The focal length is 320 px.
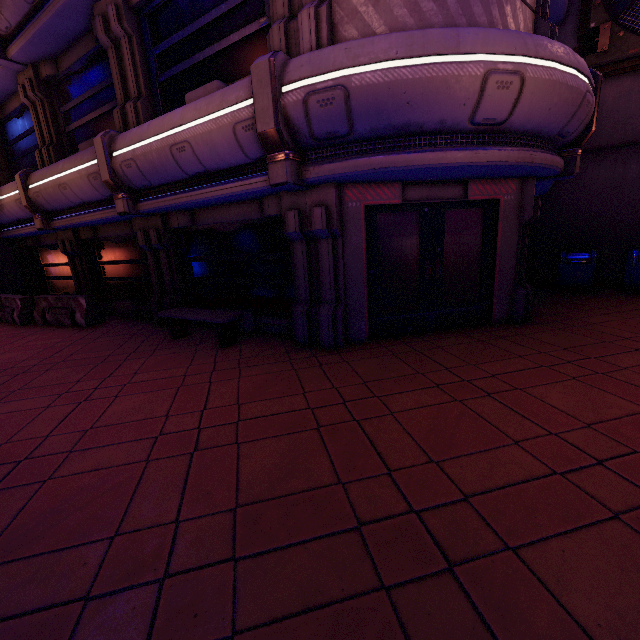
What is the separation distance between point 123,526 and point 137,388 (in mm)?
2843

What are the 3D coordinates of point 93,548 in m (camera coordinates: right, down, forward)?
(-1.63, 1.64, 2.30)

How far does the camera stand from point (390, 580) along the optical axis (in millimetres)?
1951

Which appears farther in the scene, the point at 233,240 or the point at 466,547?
the point at 233,240

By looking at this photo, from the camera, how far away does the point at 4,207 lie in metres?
11.1

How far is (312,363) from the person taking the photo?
5.46m

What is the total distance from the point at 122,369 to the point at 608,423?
7.01m

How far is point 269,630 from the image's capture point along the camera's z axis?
1.74 metres

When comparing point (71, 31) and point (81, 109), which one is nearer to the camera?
point (71, 31)

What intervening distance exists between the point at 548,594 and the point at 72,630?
2.70 m

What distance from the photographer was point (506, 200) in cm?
632

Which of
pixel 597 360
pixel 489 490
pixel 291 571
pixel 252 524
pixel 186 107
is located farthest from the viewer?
pixel 186 107

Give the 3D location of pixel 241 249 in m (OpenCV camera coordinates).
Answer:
(-1.84, -1.65, 7.50)

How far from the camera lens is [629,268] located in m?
9.16

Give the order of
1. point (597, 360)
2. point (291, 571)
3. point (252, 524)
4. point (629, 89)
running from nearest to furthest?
1. point (291, 571)
2. point (252, 524)
3. point (597, 360)
4. point (629, 89)

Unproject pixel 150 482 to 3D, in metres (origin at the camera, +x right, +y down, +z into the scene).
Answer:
(-1.54, 1.48, 2.92)

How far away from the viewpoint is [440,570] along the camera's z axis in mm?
1989

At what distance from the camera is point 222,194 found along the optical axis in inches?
242

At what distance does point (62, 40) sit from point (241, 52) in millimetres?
6283

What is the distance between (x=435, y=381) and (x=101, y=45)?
11287 millimetres

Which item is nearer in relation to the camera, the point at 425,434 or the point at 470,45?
the point at 425,434

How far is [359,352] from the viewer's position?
5.82m

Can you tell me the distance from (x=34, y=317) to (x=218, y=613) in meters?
12.1
